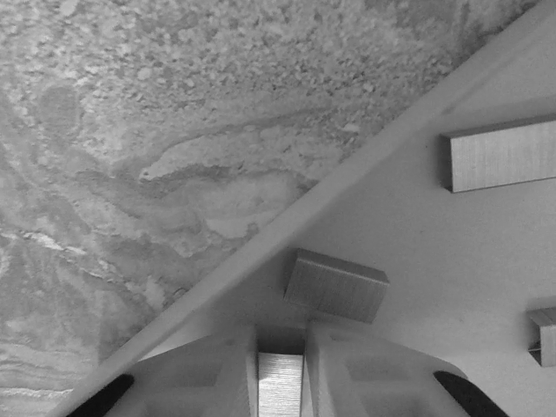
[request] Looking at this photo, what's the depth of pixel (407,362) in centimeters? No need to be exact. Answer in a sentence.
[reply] Seen from the camera, pixel (407,362) lies at a depth of 7 cm.
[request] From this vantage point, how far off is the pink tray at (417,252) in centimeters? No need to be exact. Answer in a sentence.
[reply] The scene depth at the pink tray at (417,252) is 8 cm.
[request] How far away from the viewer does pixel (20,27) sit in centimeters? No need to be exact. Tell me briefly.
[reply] From the lens, pixel (20,27) is about 8 cm away.
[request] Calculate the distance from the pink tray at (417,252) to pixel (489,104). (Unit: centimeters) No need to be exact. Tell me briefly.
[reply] Straight-line distance, the pink tray at (417,252) to pixel (489,104): 4 cm.
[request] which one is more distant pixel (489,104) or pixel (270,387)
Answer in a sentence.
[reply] Looking at pixel (489,104) and pixel (270,387), the one further back is pixel (270,387).
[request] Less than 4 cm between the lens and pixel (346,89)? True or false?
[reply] False
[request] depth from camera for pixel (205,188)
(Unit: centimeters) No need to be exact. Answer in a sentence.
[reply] The distance between the camera and pixel (205,188) comes out to 8 cm.
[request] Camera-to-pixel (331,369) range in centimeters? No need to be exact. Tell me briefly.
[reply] In camera coordinates, pixel (331,369) has a depth of 7 cm.
